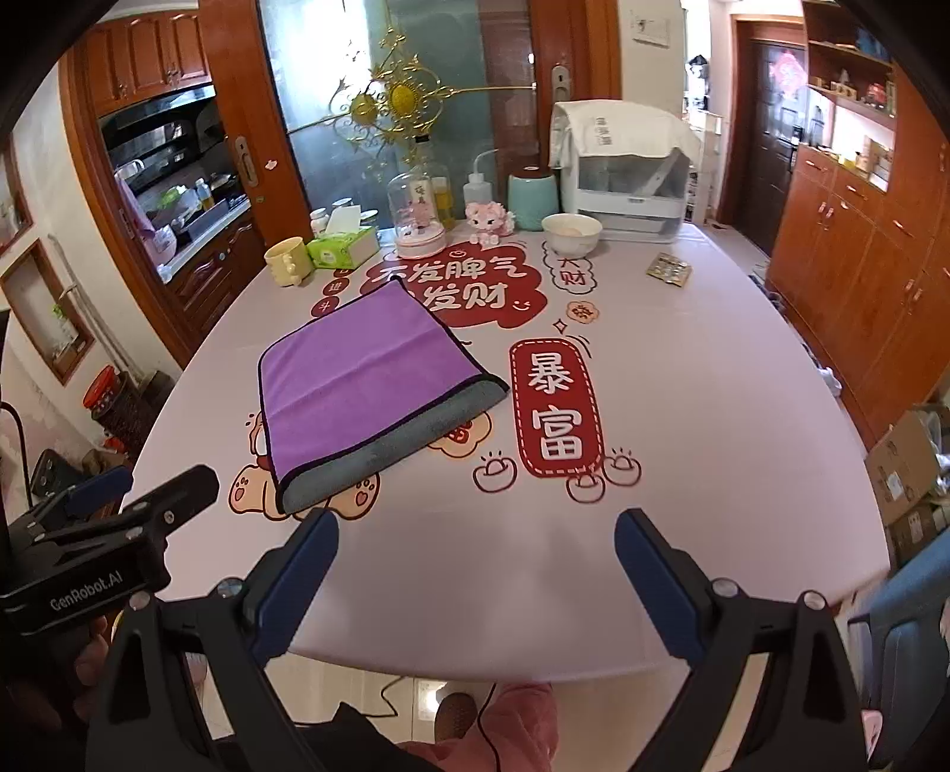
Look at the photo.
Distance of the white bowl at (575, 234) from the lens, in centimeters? 59.9
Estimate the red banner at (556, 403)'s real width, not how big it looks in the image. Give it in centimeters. 9.7
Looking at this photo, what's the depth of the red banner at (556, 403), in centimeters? 41.6
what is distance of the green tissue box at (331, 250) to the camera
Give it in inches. 26.0
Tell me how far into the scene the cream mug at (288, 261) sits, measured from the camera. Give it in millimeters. 625
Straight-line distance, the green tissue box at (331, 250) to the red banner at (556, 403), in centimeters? 56.3
